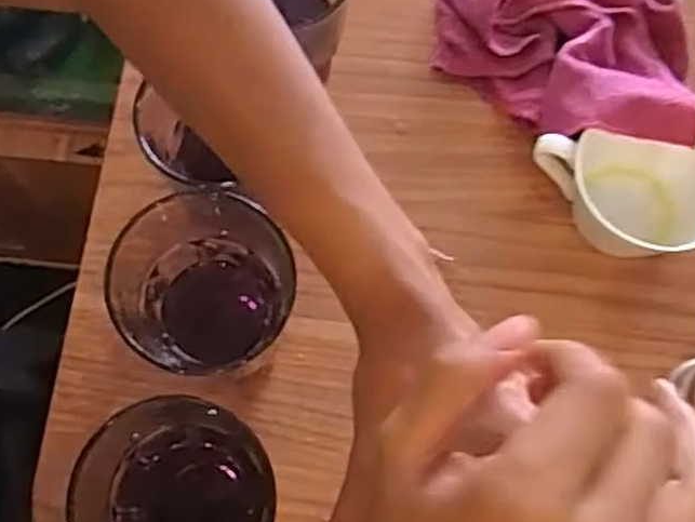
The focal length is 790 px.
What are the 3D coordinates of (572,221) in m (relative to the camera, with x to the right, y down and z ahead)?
(0.143, -0.026, 0.514)

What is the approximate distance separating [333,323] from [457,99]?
0.579 ft

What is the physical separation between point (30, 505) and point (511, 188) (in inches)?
13.89

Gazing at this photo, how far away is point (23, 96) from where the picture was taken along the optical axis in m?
1.03

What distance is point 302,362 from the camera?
481 mm

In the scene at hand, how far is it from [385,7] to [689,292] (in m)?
0.28

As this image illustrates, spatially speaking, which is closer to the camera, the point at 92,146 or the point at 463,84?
the point at 463,84

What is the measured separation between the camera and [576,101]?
0.48 meters

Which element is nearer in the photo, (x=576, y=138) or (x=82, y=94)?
(x=576, y=138)

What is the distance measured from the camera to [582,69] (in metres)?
0.49

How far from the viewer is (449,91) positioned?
0.54 meters

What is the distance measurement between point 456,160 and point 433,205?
0.04 m

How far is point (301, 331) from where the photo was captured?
0.49 m

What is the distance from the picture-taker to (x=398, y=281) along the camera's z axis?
1.095 ft

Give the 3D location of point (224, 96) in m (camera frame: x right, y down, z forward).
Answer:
(-0.049, -0.065, 0.307)

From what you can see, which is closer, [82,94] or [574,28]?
[574,28]

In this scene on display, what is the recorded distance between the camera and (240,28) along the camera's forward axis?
0.30 meters

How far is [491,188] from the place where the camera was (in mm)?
521

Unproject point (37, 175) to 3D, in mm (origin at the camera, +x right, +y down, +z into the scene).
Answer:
(-450, -124, 1110)

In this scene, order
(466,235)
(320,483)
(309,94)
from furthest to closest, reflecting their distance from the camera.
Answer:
(466,235)
(320,483)
(309,94)

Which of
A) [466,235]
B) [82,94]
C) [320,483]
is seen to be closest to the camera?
[320,483]

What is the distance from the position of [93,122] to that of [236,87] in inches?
31.31

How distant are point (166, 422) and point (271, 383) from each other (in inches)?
3.71
